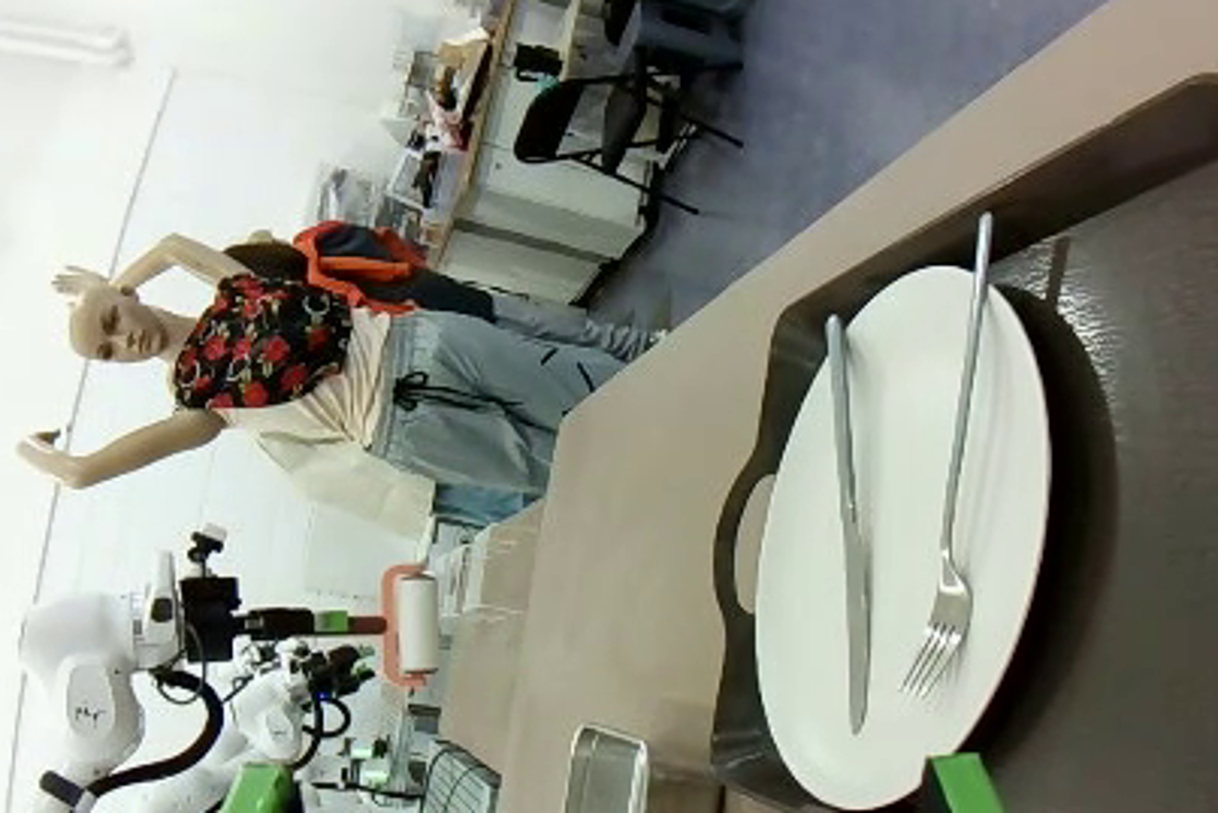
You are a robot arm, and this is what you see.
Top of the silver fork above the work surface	2cm
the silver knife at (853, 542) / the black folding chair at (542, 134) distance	313cm
